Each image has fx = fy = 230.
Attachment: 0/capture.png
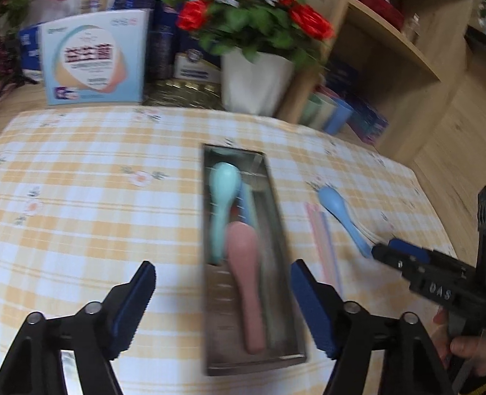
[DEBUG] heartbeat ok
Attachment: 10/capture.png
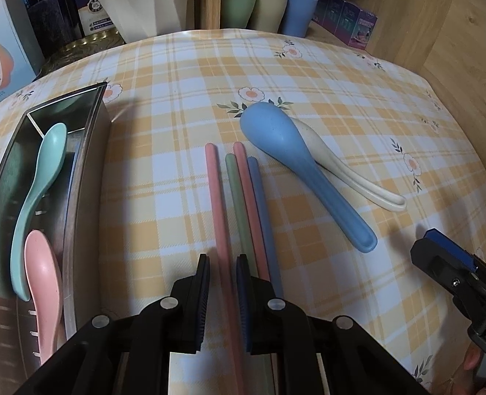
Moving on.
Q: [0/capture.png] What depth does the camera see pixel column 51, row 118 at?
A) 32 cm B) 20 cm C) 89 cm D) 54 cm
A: A) 32 cm
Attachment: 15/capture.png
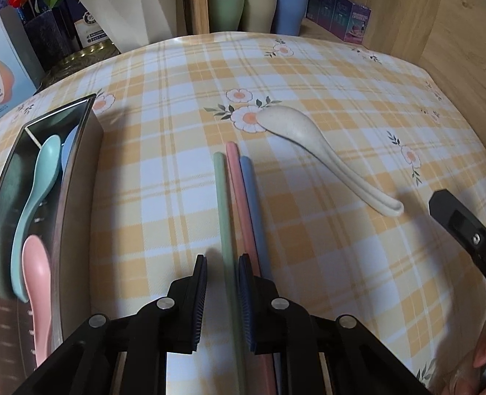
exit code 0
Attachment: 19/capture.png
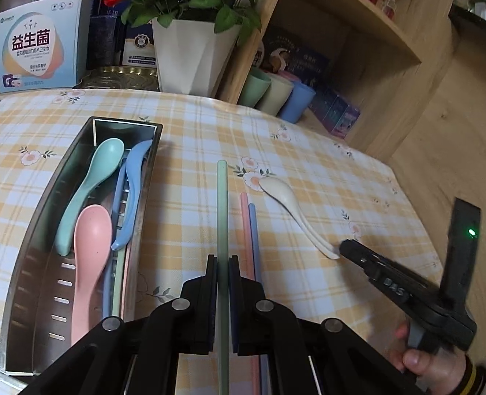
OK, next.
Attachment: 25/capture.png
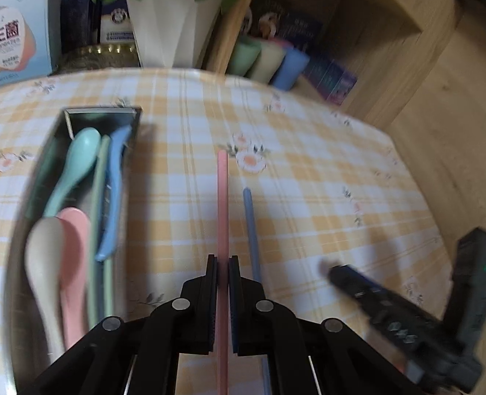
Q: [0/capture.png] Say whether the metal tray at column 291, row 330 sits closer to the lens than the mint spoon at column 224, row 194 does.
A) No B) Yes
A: B) Yes
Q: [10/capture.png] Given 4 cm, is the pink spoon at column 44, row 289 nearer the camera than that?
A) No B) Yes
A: A) No
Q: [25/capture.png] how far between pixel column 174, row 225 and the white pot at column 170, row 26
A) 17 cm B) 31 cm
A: B) 31 cm
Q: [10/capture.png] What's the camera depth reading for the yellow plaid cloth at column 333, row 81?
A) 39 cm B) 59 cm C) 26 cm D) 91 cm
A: C) 26 cm
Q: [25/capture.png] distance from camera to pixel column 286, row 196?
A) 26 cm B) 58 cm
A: A) 26 cm
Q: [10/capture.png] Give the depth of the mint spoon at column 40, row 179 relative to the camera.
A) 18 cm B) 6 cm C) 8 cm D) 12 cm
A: D) 12 cm
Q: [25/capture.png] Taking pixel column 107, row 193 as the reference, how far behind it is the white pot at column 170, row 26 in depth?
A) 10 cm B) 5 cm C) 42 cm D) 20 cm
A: A) 10 cm
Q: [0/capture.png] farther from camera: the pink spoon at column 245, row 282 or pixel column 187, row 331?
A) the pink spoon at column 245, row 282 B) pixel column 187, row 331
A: A) the pink spoon at column 245, row 282
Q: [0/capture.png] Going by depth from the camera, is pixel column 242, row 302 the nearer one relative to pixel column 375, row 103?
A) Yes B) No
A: A) Yes
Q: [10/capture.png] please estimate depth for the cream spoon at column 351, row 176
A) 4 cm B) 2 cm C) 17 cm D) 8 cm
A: C) 17 cm
